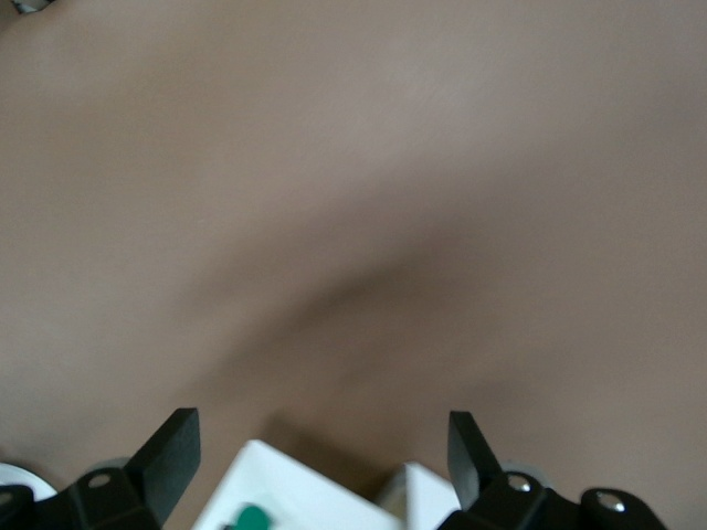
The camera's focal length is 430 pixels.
Depth reading at pixel x=316, y=22? -> 37 centimeters
What is the distance between the camera and pixel x=402, y=189? -> 40 centimeters
In this image, which is closer: pixel x=363, y=115 or pixel x=562, y=445? -> pixel x=363, y=115
Measure how far pixel x=185, y=44 and pixel x=562, y=445 are from each other. -> 54 centimeters
